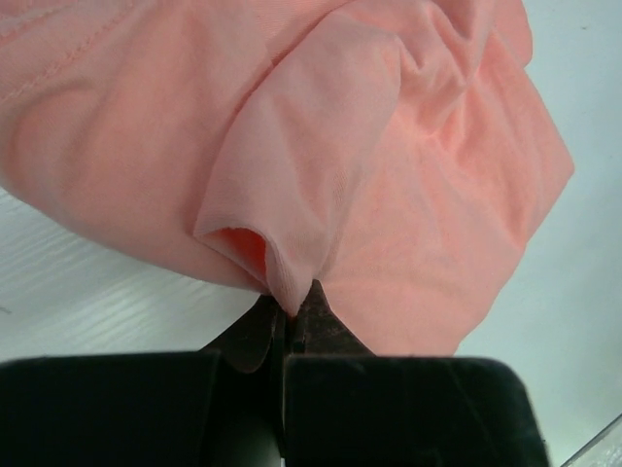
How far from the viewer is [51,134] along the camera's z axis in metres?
0.128

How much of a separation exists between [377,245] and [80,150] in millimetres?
126

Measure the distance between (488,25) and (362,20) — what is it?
70 millimetres

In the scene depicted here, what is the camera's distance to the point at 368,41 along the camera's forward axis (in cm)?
15.2

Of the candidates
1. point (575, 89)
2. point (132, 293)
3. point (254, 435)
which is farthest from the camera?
point (575, 89)

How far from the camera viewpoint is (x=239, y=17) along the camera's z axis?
14.3 centimetres

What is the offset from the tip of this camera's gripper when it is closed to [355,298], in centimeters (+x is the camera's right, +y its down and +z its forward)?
(2.6, 1.2, 3.1)

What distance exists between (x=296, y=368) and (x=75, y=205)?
0.133 metres

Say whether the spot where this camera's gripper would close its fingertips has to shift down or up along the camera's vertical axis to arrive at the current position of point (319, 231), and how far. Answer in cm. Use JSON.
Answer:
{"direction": "up", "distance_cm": 1.9}

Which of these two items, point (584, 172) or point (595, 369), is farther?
point (595, 369)

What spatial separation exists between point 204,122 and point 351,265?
0.087 m

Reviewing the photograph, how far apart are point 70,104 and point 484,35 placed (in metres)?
0.185

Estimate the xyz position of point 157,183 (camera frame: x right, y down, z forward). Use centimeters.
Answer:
(-5.8, -2.1, 14.2)

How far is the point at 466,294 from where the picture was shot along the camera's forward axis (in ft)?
0.717

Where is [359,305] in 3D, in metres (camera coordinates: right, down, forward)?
(0.022, 0.032, 0.183)

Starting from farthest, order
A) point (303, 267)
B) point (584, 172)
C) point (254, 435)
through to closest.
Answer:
point (584, 172), point (303, 267), point (254, 435)

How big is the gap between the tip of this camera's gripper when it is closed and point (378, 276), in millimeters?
52

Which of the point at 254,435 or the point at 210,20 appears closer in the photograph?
the point at 254,435

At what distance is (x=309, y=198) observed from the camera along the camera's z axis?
119mm

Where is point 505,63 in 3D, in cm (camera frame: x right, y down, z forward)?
(10.2, -9.3, 19.9)

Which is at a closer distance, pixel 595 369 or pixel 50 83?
pixel 50 83

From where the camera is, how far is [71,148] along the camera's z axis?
13.1 cm

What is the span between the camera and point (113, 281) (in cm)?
17.3

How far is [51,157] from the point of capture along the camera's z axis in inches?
5.07

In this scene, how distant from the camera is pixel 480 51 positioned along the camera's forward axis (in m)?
0.186

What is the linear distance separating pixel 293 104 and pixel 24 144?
92 millimetres

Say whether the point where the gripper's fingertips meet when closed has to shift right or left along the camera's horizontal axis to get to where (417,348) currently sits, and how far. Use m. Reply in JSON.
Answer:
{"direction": "right", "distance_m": 0.063}
